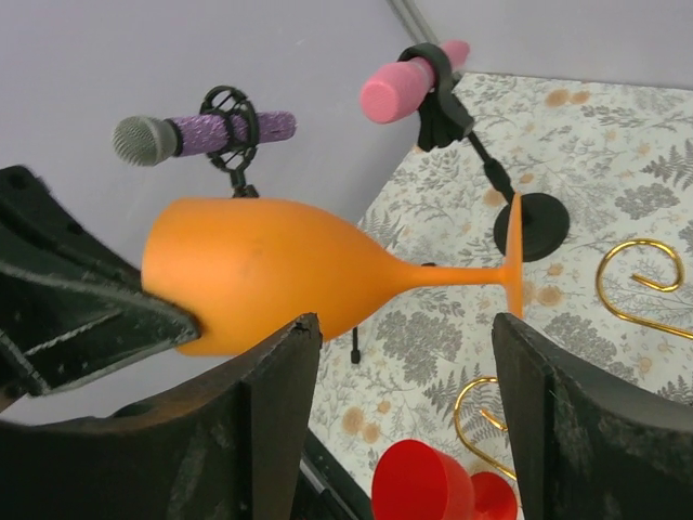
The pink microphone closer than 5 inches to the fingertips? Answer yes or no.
no

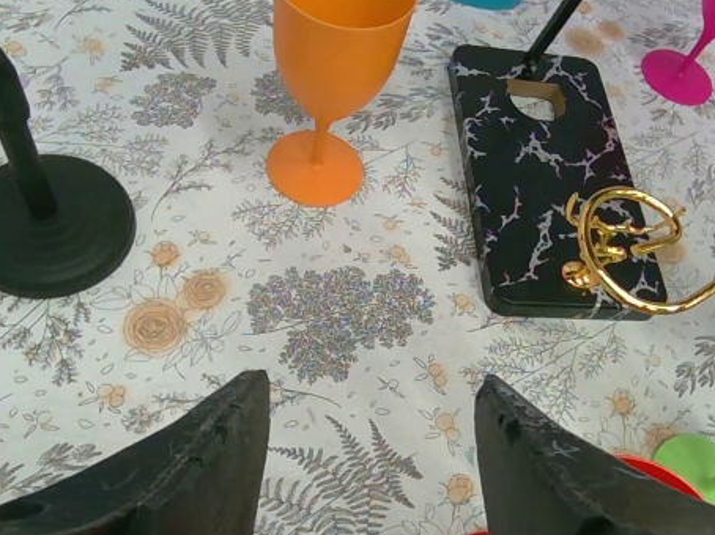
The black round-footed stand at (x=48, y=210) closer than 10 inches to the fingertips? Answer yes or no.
no

